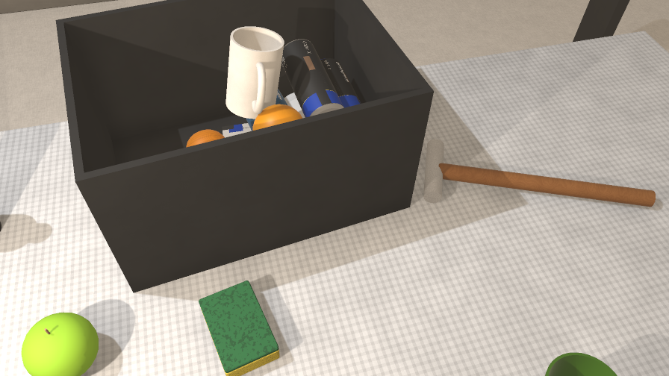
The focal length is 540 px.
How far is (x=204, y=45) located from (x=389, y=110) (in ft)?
1.110

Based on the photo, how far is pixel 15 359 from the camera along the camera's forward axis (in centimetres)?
64.2

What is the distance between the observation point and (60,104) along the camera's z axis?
202.1 centimetres

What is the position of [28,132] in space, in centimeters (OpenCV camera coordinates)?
(-50.0, -9.1, 88.7)

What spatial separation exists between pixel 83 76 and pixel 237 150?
1.052ft

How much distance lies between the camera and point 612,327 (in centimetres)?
68.5

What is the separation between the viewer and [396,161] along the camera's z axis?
2.324ft

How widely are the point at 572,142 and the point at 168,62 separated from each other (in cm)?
65.7

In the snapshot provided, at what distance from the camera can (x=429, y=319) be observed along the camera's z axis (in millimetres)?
687

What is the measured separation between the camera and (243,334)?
0.638m

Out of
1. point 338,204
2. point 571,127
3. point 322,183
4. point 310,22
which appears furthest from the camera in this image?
point 571,127

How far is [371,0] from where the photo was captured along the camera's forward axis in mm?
2535

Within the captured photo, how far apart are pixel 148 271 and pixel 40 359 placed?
0.497 ft

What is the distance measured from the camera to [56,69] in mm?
2157

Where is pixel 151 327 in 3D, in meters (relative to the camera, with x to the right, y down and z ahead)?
(-0.227, 0.173, 0.672)

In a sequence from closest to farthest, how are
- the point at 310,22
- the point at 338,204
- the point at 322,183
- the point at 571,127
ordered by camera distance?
the point at 322,183
the point at 338,204
the point at 310,22
the point at 571,127

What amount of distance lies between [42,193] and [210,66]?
0.313m

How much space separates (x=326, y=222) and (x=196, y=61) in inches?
12.66

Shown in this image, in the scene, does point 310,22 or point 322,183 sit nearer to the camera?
point 322,183

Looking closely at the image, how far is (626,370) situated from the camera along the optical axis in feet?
2.132

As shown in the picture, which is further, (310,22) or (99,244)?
(310,22)

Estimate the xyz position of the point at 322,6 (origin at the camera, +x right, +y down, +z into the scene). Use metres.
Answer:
(-0.019, -0.281, 0.840)

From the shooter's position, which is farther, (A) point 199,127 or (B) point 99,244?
(A) point 199,127
